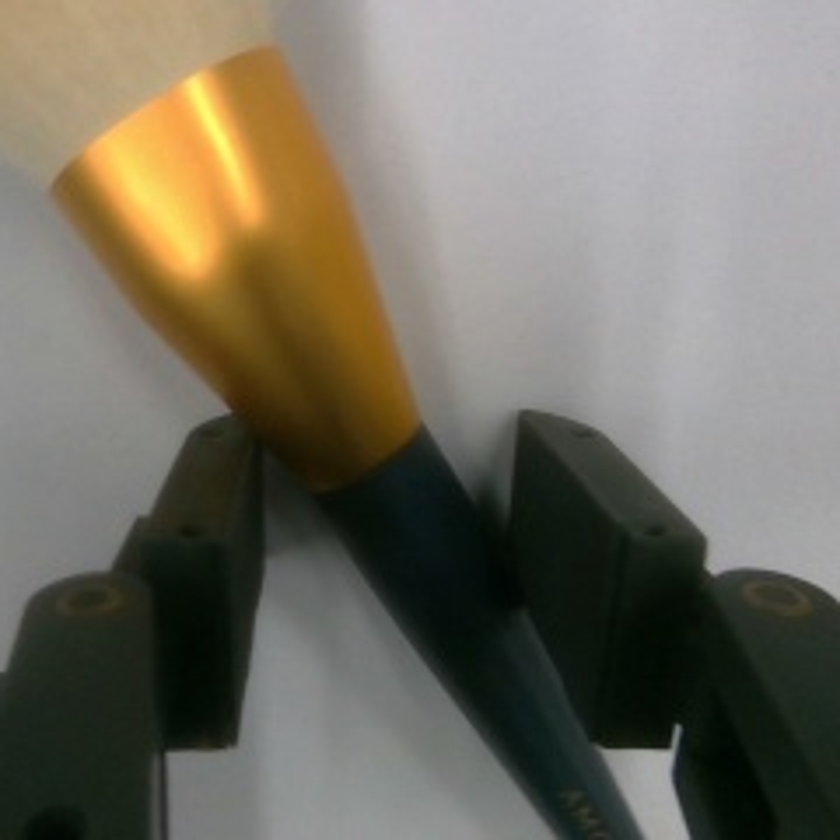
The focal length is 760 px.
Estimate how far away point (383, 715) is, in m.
0.124
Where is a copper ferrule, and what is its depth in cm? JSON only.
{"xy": [201, 197], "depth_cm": 7.3}
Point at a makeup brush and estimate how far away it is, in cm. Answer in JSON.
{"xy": [127, 96], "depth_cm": 7.3}
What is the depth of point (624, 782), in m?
0.112
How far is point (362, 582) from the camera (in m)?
0.119
